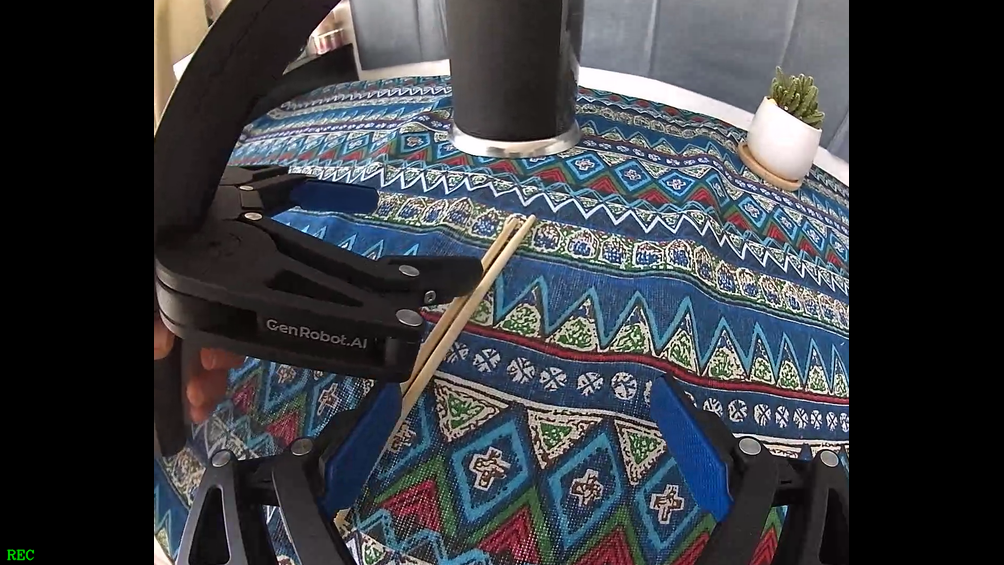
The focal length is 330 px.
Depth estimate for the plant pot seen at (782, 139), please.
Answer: 19.6 cm or so.
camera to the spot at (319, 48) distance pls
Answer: 47.5 cm or so.
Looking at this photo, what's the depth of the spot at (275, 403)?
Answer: 12.0 cm.
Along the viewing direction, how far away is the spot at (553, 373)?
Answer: I'd estimate 12.8 cm.
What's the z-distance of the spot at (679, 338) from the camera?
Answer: It's about 13.3 cm away.
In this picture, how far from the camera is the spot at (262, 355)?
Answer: About 6.5 cm.
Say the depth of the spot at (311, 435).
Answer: Somewhere near 11.1 cm.
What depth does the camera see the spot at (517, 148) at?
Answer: It's roughly 23.4 cm from the lens.
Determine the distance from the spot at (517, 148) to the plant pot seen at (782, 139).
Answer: Straight line: 25.2 cm.
